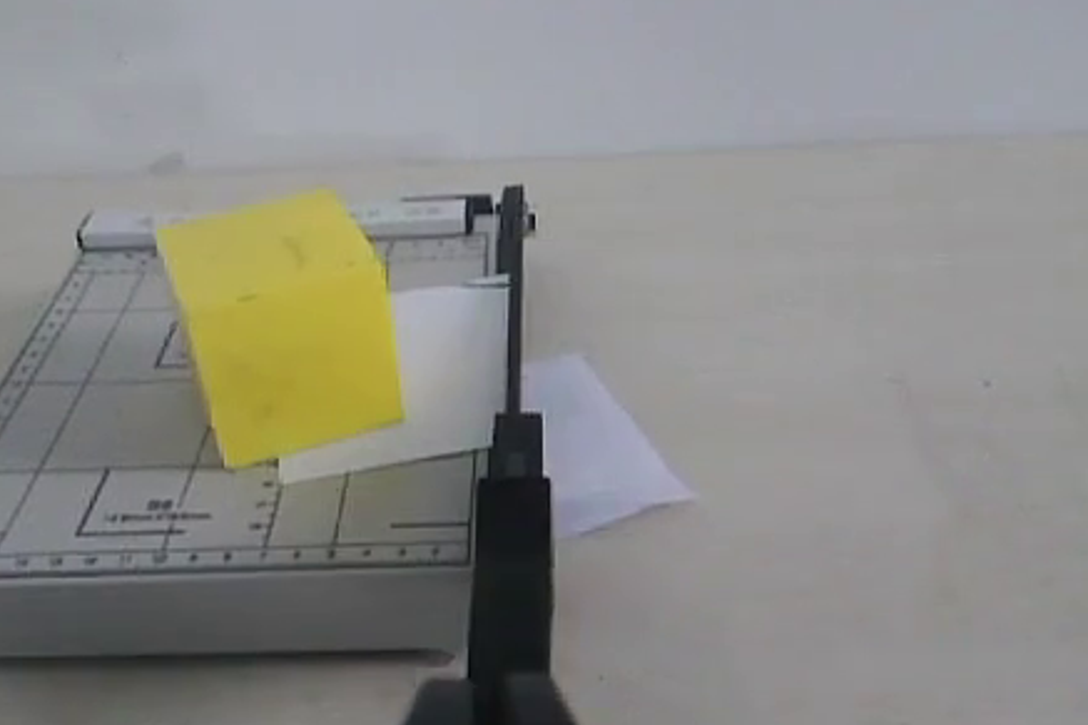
Does the yellow cube fit in 4 centimeters of space side to side? Answer yes or no.

no

How far is the white paper at (449, 327) from where the picture was taken in cm? Digits only.

45.0

